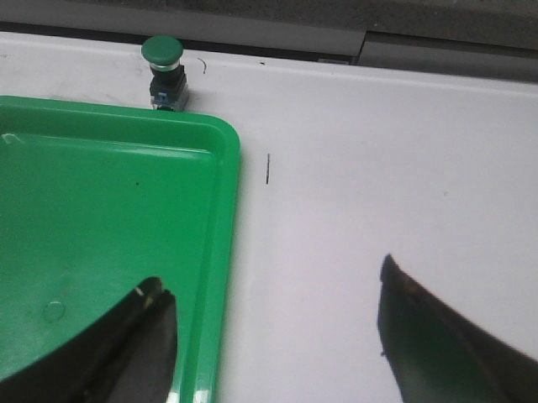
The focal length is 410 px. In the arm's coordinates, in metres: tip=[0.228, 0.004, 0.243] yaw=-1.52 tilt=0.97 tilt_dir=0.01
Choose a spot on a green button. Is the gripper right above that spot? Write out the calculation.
Green button: pixel (161, 49)
Where the gripper would land: below the picture
Gap right in the picture ~ -0.092 m
Gap up in the picture ~ 0.288 m
Picture right, in the arm's axes = (cos(yaw), sin(yaw)) = (cos(-1.52), sin(-1.52)) = (0.051, -0.999)
Picture up, in the arm's axes = (-sin(yaw), cos(yaw)) = (0.999, 0.051)
Move = gap right * picture right + gap up * picture up = -0.092 * (0.051, -0.999) + 0.288 * (0.999, 0.051) = (0.283, 0.107) m
Target = tip + move = (0.228, 0.004) + (0.283, 0.107) = (0.511, 0.111) m
Length of the move = sqrt(0.283**2 + 0.107**2) = 0.303 m
Lined up (within 0.02 m)? 0.303 >= 0.02, so no
